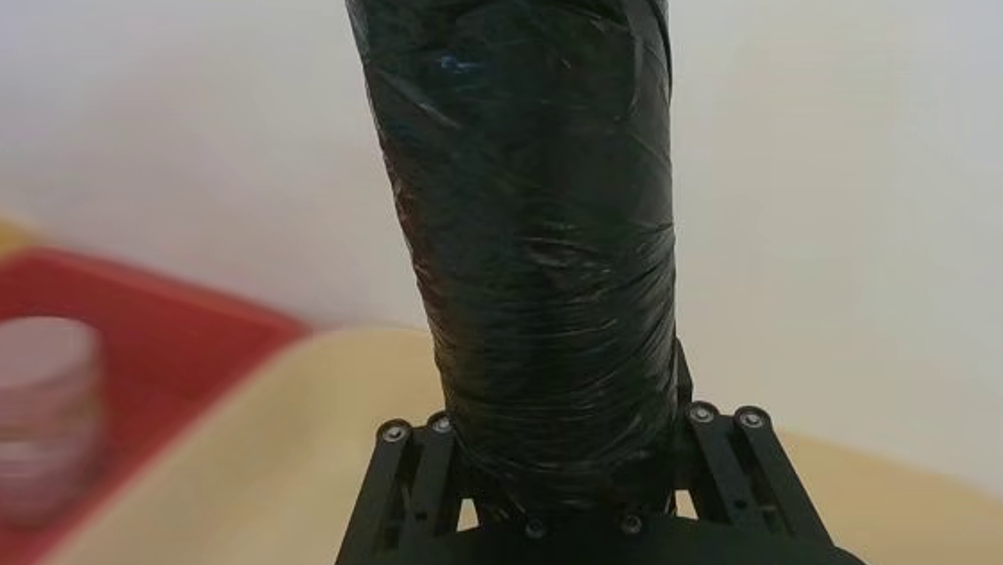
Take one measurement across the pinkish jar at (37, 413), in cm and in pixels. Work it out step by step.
True size ≈ 9.0 cm
Opposite edges: (37, 317), (37, 526)
Apparent size = 526 - 317 = 209 px
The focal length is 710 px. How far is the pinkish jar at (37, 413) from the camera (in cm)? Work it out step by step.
Depth = focal length * true size / apparent size = 710 * 9.0 / 209 = 30.6 cm
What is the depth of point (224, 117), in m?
0.34
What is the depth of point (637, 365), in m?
0.12
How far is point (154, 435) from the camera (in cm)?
35.6
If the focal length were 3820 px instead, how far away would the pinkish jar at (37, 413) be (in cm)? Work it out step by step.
Depth = focal length * true size / apparent size = 3820 * 9.0 / 209 = 164.5 cm
